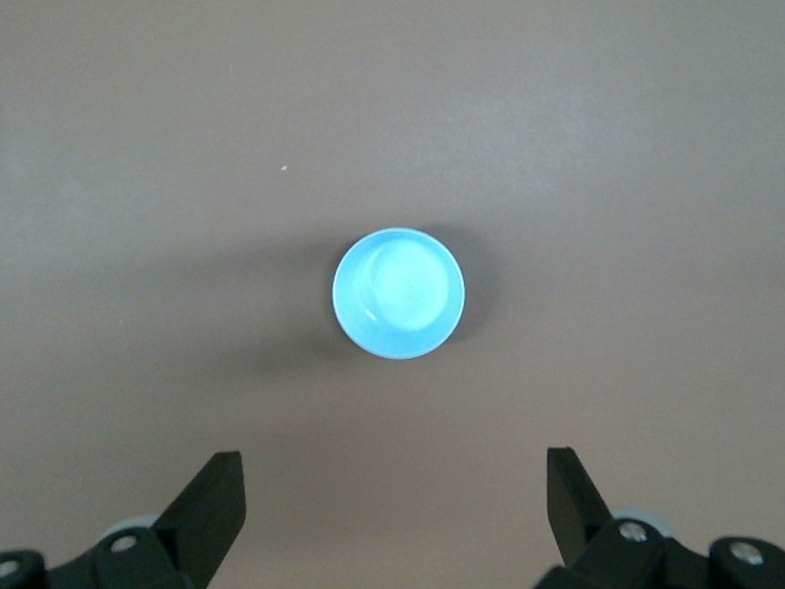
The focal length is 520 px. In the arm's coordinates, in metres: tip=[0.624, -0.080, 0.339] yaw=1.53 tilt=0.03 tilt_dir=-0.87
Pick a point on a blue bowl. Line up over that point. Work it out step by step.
Blue bowl: pixel (397, 288)
Where the gripper would land: (423, 283)
Error right in the picture ≈ -0.025 m
Error up in the picture ≈ -0.004 m
Picture right, in the arm's axes = (cos(yaw), sin(yaw)) = (cos(1.53), sin(1.53)) = (0.041, 0.999)
Picture up, in the arm's axes = (-sin(yaw), cos(yaw)) = (-0.999, 0.041)
Move = error right · picture right + error up · picture up = -0.025 · (0.041, 0.999) + (-0.004) · (-0.999, 0.041) = (0.003, -0.025) m
Goal = tip + move = (0.624, -0.080) + (0.003, -0.025) = (0.627, -0.105) m
Length of the move = √(0.003² + (-0.025)²) = 0.025 m
Lined up before moving (within 0.02 m)? 0.025 ≥ 0.02, so no
